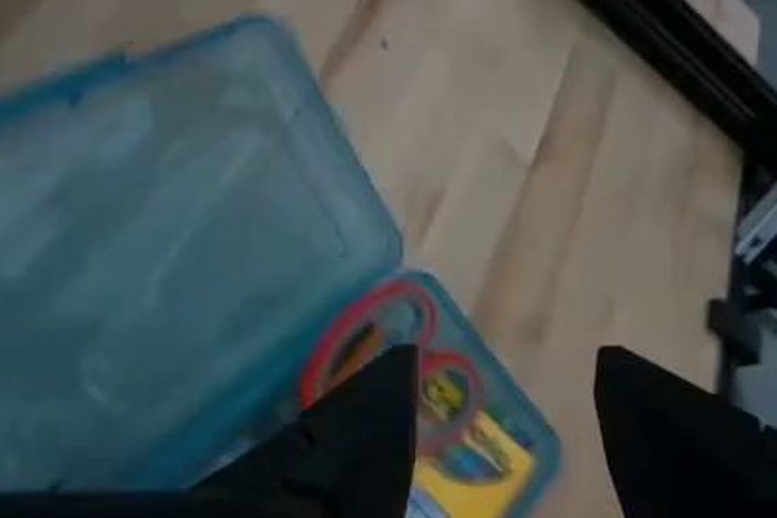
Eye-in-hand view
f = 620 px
What's the camera's distance to the yellow-green crayon box at pixel (463, 473)? (Unit: centimeters) Number only.
Answer:
26.6
Within 5 cm, is the end effector aimed at the yellow-green crayon box at pixel (463, 473)?
Answer:
nope
